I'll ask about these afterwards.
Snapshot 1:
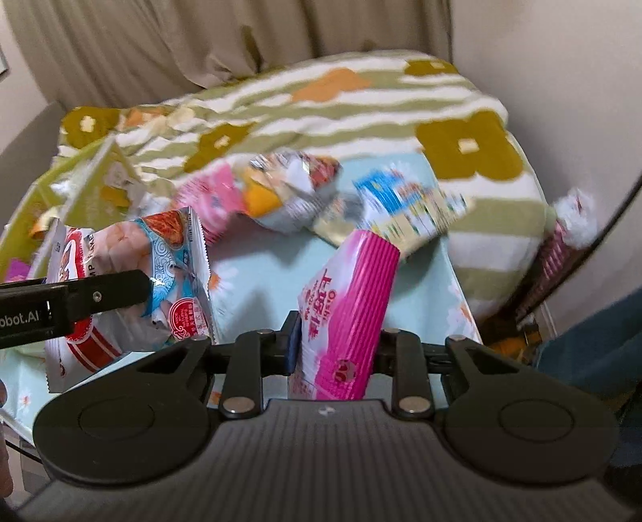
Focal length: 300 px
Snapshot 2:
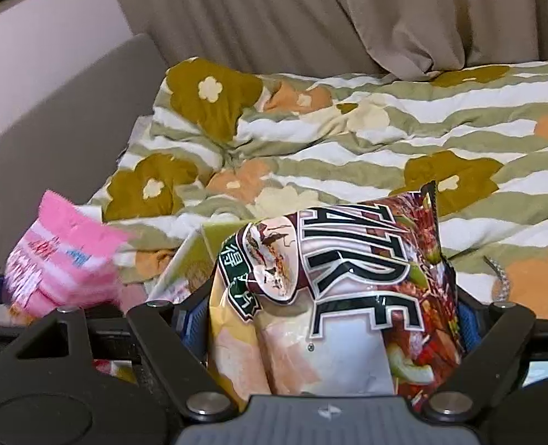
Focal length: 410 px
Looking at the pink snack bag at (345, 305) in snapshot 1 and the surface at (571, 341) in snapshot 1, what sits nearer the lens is the pink snack bag at (345, 305) in snapshot 1.
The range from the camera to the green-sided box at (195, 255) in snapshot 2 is 44.9 centimetres.
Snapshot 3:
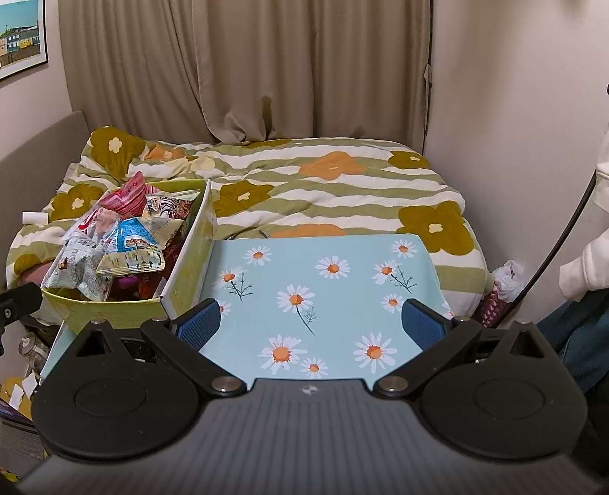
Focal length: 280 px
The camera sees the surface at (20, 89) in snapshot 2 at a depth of 114.7 centimetres.
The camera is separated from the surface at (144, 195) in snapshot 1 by 42.4 centimetres.
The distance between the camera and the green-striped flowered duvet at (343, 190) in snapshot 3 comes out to 105.1 centimetres.
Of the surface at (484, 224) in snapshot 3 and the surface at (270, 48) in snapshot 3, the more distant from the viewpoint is the surface at (270, 48) in snapshot 3.
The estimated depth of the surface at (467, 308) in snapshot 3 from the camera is 72.3 centimetres.
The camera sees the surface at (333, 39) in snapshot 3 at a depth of 121.5 centimetres.
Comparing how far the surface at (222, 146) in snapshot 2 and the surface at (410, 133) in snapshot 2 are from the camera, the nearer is the surface at (410, 133) in snapshot 2.
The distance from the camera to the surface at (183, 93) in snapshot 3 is 132.0 centimetres.
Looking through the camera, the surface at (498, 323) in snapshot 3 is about 70.5 centimetres away.
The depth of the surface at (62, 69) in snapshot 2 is 128.6 centimetres.
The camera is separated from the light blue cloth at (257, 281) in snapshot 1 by 29.1 centimetres.
